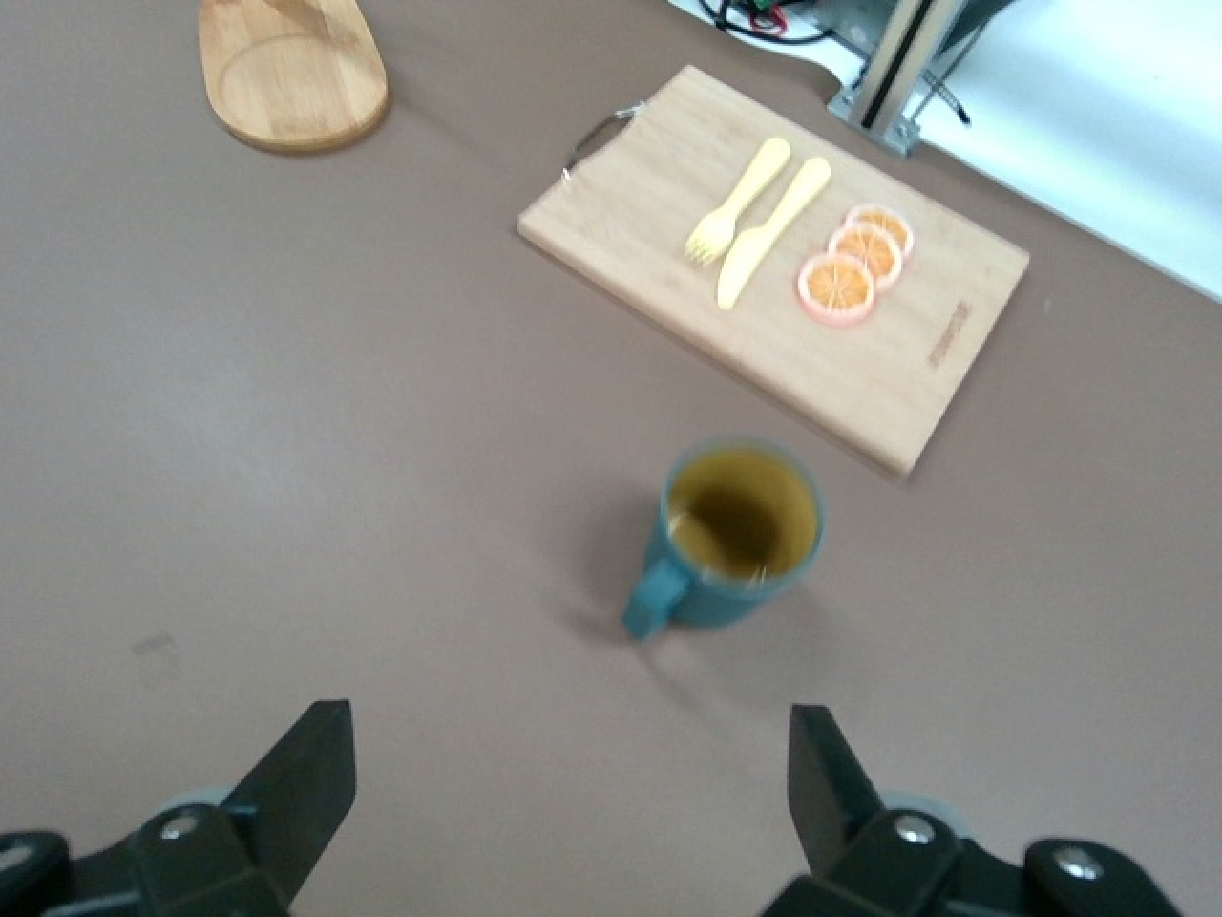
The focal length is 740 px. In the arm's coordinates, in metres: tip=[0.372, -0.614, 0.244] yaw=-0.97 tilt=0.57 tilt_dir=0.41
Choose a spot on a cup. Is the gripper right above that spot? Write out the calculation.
Cup: pixel (736, 535)
Going straight down, the gripper lands at: (544, 801)
Offset right in the picture ≈ 0.112 m
Offset up in the picture ≈ 0.145 m
Picture right, in the arm's axes = (cos(yaw), sin(yaw)) = (cos(-0.97), sin(-0.97)) = (0.565, -0.825)
Picture up, in the arm's axes = (-sin(yaw), cos(yaw)) = (0.825, 0.565)
Move = offset right × picture right + offset up × picture up = 0.112 × (0.565, -0.825) + 0.145 × (0.825, 0.565) = (0.183, -0.010) m
Goal = tip + move = (0.372, -0.614) + (0.183, -0.010) = (0.555, -0.624) m
Length of the move = √(0.183² + (-0.010)²) = 0.183 m
Lined up (within 0.02 m)? 0.183 ≥ 0.02, so no
